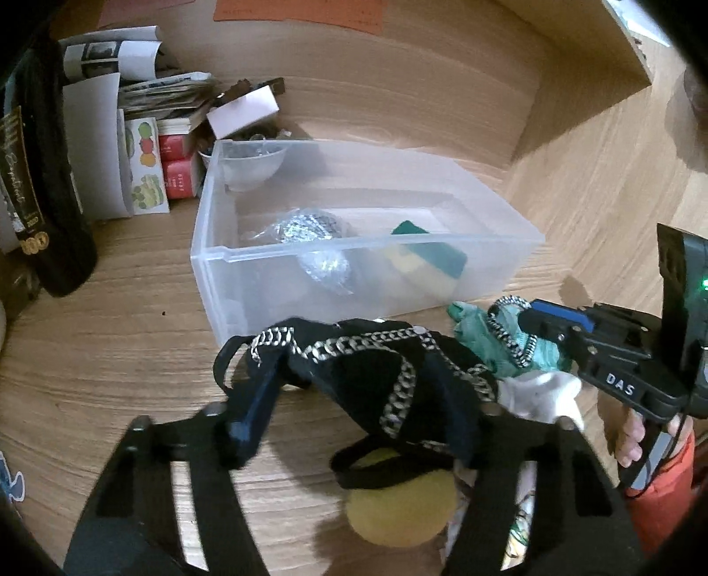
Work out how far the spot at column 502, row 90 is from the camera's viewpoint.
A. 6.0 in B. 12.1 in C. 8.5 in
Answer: B
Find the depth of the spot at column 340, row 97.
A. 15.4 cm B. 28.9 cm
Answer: B
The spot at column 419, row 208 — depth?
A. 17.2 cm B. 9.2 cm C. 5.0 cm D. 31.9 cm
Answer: D
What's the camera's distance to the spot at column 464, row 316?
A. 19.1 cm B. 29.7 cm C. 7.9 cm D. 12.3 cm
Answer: A
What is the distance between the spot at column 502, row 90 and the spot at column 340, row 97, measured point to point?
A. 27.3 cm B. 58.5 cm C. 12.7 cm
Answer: A
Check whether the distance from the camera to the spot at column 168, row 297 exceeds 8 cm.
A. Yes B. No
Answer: A
